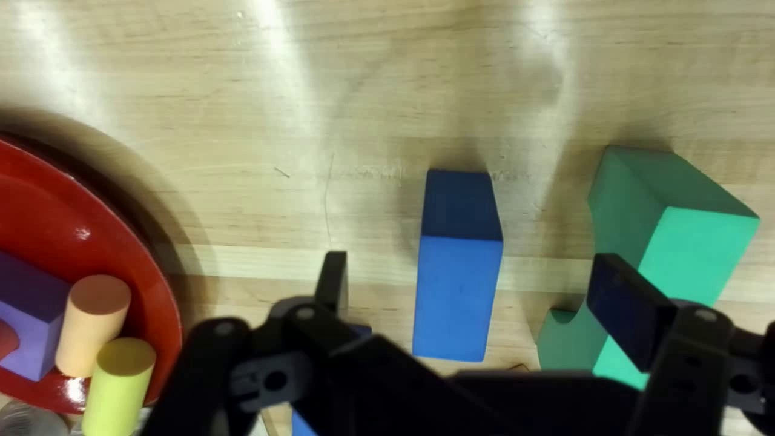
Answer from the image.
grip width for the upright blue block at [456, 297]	34 mm.
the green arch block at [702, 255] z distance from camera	177 mm.
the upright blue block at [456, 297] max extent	100 mm.
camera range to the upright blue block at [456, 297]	193 mm.
